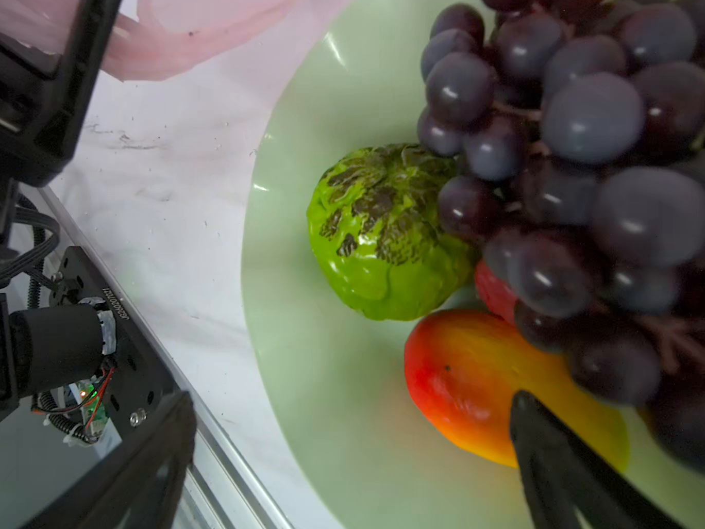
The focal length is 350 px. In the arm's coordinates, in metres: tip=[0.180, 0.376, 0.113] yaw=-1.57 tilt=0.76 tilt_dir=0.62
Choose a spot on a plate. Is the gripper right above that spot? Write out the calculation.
Plate: pixel (391, 477)
Going straight down, the gripper lands at: (411, 358)
Offset right in the picture ≈ -0.007 m
Offset up in the picture ≈ -0.042 m
Picture right, in the arm's axes = (cos(yaw), sin(yaw)) = (cos(-1.57), sin(-1.57)) = (0.001, -1.000)
Picture up, in the arm's axes = (-sin(yaw), cos(yaw)) = (1.000, 0.001)
Move = offset right × picture right + offset up × picture up = -0.007 × (0.001, -1.000) + (-0.042) × (1.000, 0.001) = (-0.042, 0.007) m
New position = tip + move = (0.180, 0.376) + (-0.042, 0.007) = (0.138, 0.383) m
Distance to move = √((-0.042)² + 0.007²) = 0.043 m
Lined up (within 0.02 m)? 0.043 ≥ 0.02, so no
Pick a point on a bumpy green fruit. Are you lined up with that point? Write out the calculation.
Bumpy green fruit: pixel (391, 260)
Going straight down, the gripper lands at: (411, 358)
Offset right in the picture ≈ 0.004 m
Offset up in the picture ≈ 0.038 m
Picture right, in the arm's axes = (cos(yaw), sin(yaw)) = (cos(-1.57), sin(-1.57)) = (0.001, -1.000)
Picture up, in the arm's axes = (-sin(yaw), cos(yaw)) = (1.000, 0.001)
Move = offset right × picture right + offset up × picture up = 0.004 × (0.001, -1.000) + 0.038 × (1.000, 0.001) = (0.038, -0.004) m
New position = tip + move = (0.180, 0.376) + (0.038, -0.004) = (0.218, 0.372) m
Distance to move = √(0.038² + (-0.004)²) = 0.038 m
Lined up (within 0.02 m)? 0.038 ≥ 0.02, so no
